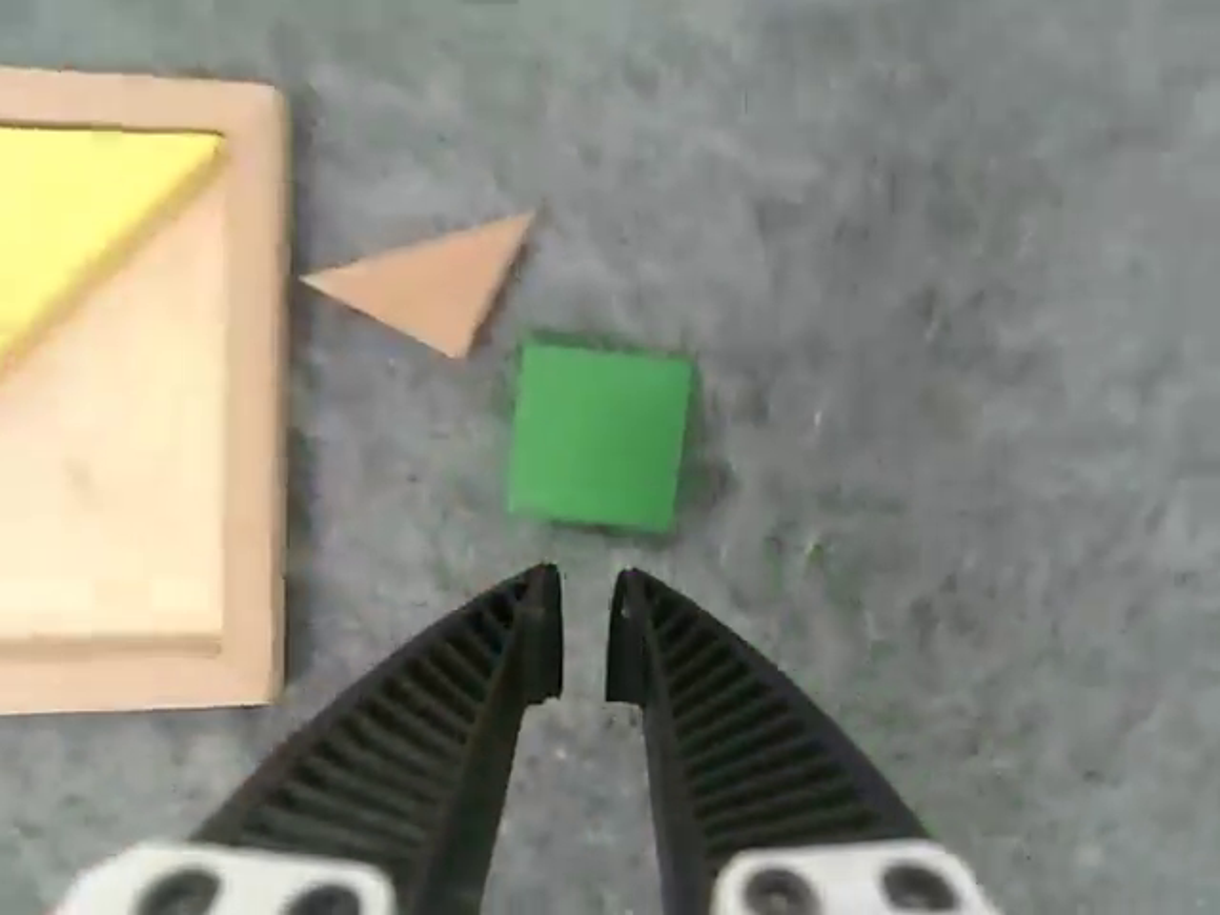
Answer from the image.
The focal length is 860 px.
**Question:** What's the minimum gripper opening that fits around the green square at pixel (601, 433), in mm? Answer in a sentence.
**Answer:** The width of the green square at pixel (601, 433) is 36 mm.

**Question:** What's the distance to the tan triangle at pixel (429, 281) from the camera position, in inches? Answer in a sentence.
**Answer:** Seen from the camera, the tan triangle at pixel (429, 281) lies at a depth of 7.1 in.

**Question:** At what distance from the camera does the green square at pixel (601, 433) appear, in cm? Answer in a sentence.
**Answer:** Relative to the camera, the green square at pixel (601, 433) sits at a depth of 18.0 cm.

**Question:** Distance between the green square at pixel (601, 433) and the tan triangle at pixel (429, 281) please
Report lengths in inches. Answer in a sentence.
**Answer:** The Euclidean distance from the green square at pixel (601, 433) to the tan triangle at pixel (429, 281) measures 1.9 in.

